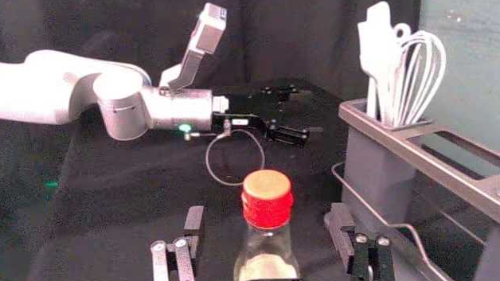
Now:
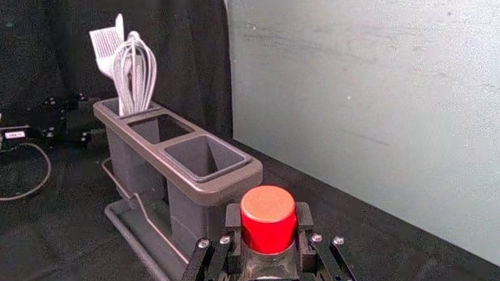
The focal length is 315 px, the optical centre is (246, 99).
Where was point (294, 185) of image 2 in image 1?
out of view
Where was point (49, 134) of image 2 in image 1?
[273, 127]
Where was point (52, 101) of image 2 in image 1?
[268, 90]
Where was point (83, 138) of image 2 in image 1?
[303, 135]
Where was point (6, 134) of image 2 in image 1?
[233, 121]
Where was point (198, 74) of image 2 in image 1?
hidden
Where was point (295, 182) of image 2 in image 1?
out of view
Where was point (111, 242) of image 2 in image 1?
[337, 257]
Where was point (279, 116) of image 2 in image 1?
[476, 129]
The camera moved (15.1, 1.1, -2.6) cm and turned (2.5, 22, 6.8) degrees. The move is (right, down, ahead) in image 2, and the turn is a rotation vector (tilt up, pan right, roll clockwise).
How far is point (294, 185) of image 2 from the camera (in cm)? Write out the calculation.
In image 1: out of view, so can't triangulate
Depth by eye ≈ 49.6 cm
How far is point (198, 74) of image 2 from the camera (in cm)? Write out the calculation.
In image 1: hidden, so can't triangulate
Depth by eye ≈ 104.4 cm
